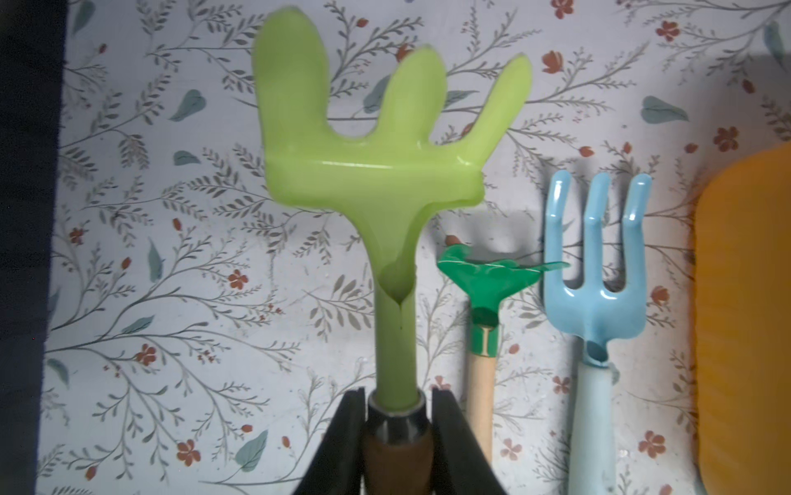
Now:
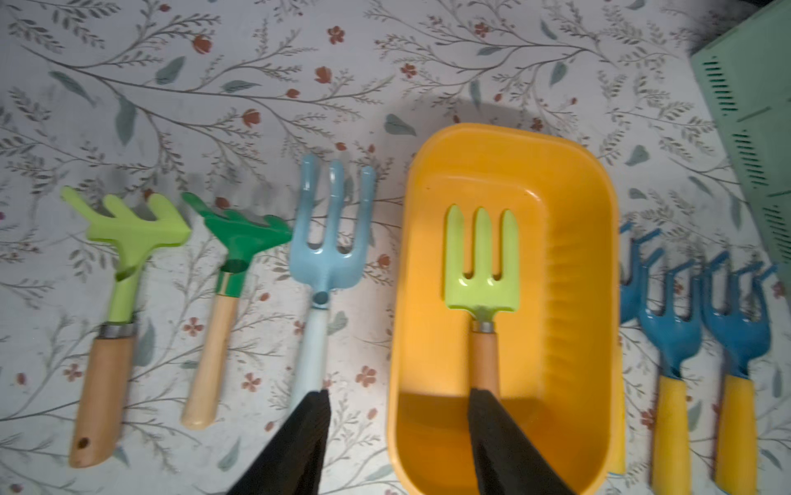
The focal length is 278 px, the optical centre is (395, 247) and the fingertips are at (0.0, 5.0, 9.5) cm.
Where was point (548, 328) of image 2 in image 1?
out of view
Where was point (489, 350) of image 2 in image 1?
out of view
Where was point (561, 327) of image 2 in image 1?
out of view
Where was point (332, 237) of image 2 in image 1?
[595, 272]
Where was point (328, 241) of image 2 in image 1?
[590, 278]
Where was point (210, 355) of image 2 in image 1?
[481, 427]
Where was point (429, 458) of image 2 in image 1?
out of view
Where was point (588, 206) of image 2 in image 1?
out of view
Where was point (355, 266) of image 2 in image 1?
[633, 309]
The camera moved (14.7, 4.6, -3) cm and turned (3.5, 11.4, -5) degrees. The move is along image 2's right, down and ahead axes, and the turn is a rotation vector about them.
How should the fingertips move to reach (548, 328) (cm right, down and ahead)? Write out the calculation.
Same point in image 1: out of view, so can't triangulate
Estimated depth: about 25.6 cm
Right of the camera: about 14.2 cm
Down from the camera: about 7.0 cm
Offset = (right, down, depth) - fingertips = (14.2, 7.0, 25.6) - (0.0, 5.0, 9.5) = (14.2, 2.0, 16.1) cm
Would the fingertips close on that exact spot? no
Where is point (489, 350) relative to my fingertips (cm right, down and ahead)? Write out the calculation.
Same point in image 1: out of view, so can't triangulate
Estimated depth: about 23.2 cm
Right of the camera: about 7.9 cm
Down from the camera: about 8.1 cm
Offset = (right, down, depth) - fingertips = (7.9, 8.1, 23.2) - (0.0, 5.0, 9.5) = (7.9, 3.1, 13.7) cm
Would the fingertips close on that exact spot? no
